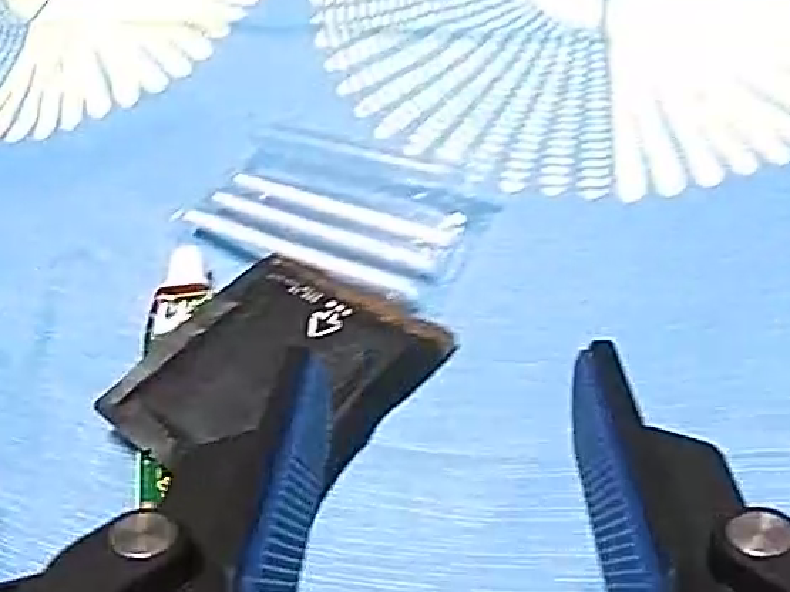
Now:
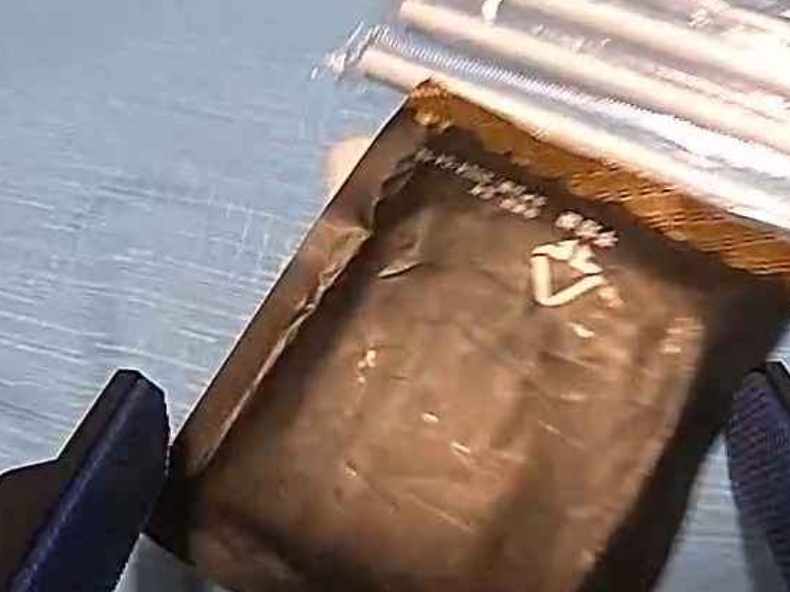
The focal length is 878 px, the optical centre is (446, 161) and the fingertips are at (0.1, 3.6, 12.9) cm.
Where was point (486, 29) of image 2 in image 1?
[258, 207]
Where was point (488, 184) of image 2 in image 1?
[283, 281]
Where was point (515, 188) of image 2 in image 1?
[296, 283]
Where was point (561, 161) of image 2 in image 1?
[305, 270]
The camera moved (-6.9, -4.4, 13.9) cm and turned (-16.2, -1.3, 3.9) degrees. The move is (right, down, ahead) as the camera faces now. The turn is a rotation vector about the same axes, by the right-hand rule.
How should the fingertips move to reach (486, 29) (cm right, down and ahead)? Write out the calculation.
Match in image 1: (258, 207)
Lens distortion: small
Without the rotation = (258, 207) rotated by (16.2, 1.3, -3.9) degrees = (270, -32)
Parallax in x = 270 - 486 = -216 px
Pixels from centre = 270 - 446 = -176 px
Depth = (focal length * move right - pixels from centre * move ahead) / parallax = (878 * (-6.9) - (-176) * 13.9) / (-216) = (-6058.2 - (-2446.4)) / (-216) = -3611.8 / (-216) = 16.7 cm
Right of the camera = (x - centre x) * depth / focal length = (486 - 446) * 16.7 / 878 = 0.8 cm
Down from the camera = (y - centre y) * depth / focal length = (29 - 161) * 16.7 / 878 = -2.5 cm
From the fingertips = (right, down, depth) - fingertips = (0.8, -2.5, 16.7) - (0.1, 3.6, 12.9) = (0.7, -6.1, 3.8) cm
Between the fingers? no
